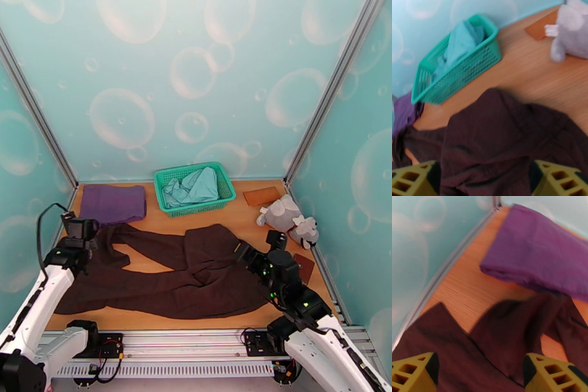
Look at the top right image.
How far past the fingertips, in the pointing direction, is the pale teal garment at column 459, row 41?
14.8 in.
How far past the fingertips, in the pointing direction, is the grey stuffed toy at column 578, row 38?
6.7 in.
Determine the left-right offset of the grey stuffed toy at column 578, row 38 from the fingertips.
Right by 7.2 in.
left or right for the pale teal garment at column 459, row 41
Left.
